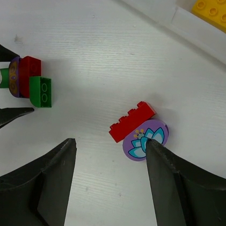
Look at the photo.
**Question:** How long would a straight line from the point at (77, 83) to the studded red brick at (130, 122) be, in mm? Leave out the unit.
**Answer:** 110

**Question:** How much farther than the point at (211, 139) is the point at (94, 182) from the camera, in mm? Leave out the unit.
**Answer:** 48

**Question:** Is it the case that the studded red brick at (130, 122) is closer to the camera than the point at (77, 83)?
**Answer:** Yes

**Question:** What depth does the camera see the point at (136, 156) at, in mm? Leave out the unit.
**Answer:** 272

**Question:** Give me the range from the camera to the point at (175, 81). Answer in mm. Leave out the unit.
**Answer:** 286

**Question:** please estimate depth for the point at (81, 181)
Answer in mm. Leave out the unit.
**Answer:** 329

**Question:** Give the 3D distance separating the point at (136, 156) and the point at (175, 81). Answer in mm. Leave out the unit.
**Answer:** 112

